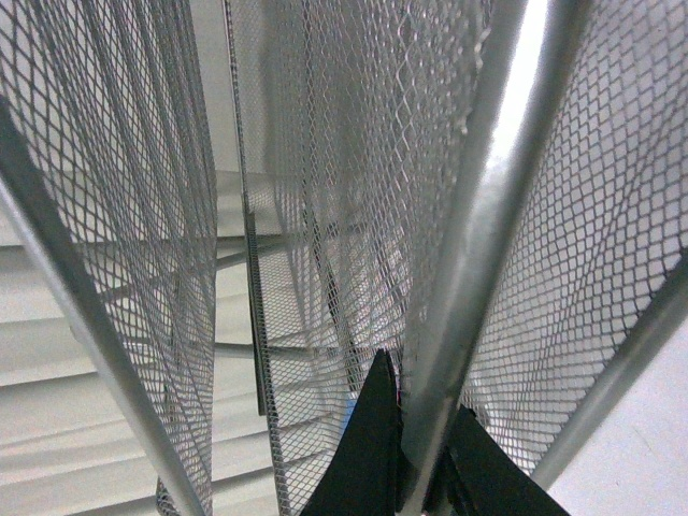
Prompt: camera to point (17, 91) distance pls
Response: Approximately 69 mm.

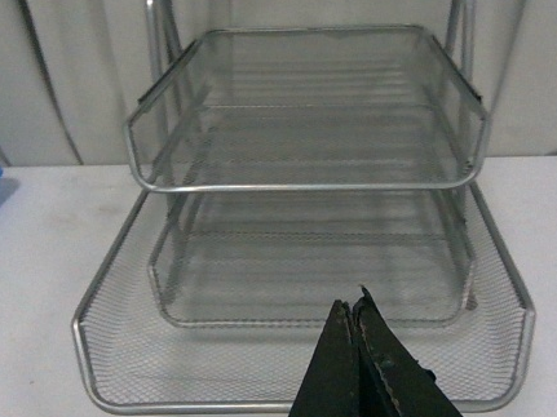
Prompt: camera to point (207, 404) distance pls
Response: Approximately 262 mm.

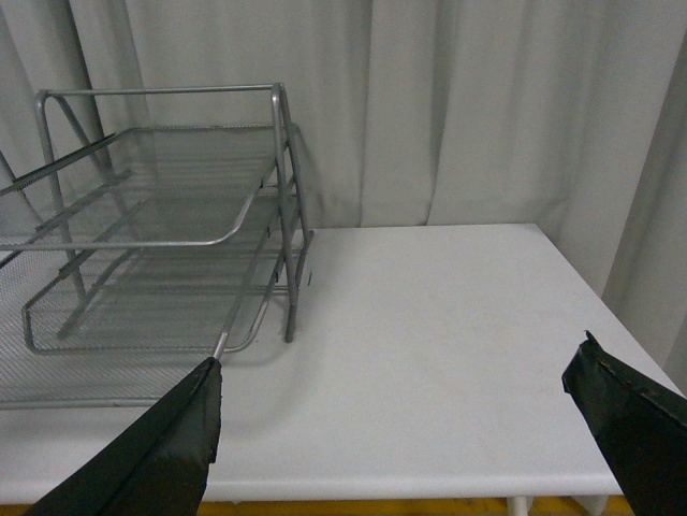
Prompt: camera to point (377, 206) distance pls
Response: Approximately 718 mm.

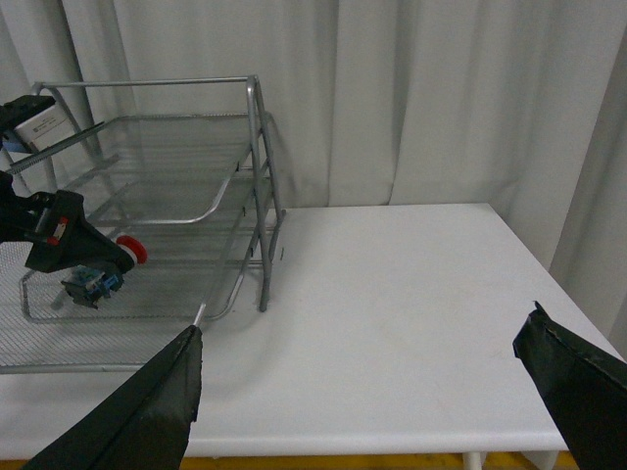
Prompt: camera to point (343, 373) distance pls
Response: Approximately 414 mm.

